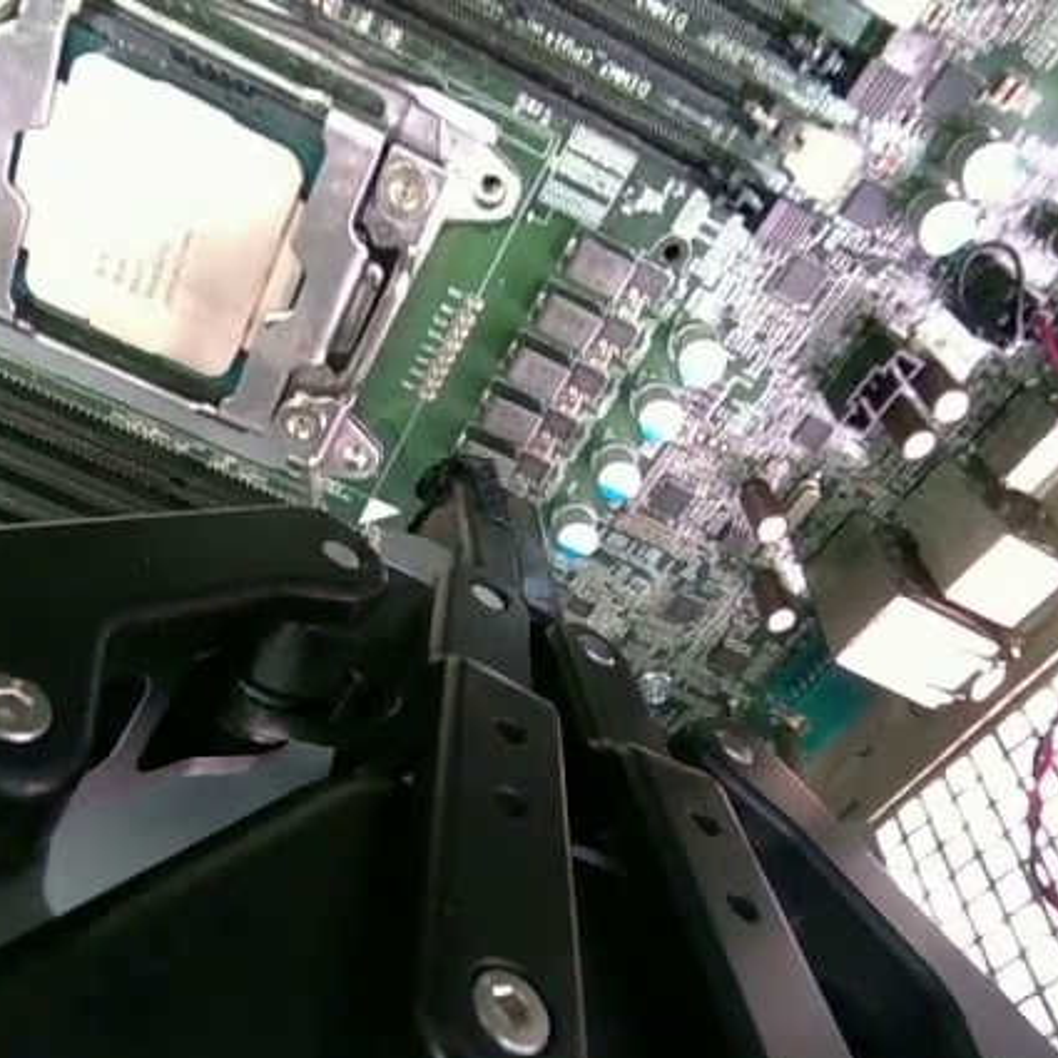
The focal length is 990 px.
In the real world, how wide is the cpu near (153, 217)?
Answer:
0.043 m
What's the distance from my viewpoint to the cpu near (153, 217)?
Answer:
0.164 m
